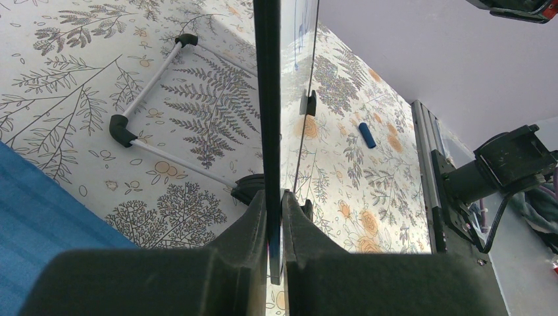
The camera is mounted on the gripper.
Less than 0.08 metres from the camera: is that where the point at <8, 135> is? True or false? -> False
Less than 0.34 metres from the camera: is that where the point at <447, 48> is? True or false? -> False
Less than 0.5 metres from the camera: is that where the point at <215, 158> is? True or false? -> True
Less than 0.097 metres from the camera: is that where the point at <112, 243> is? True or false? -> False
